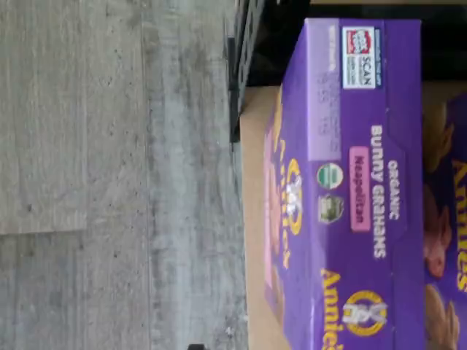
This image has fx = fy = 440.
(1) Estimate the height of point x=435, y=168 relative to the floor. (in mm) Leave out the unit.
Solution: 195
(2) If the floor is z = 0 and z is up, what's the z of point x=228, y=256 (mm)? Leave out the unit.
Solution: 0
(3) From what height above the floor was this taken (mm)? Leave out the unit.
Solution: 435
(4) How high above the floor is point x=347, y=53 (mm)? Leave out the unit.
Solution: 277
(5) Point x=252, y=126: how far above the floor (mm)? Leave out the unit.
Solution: 72
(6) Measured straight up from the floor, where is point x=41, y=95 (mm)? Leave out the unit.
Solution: 0
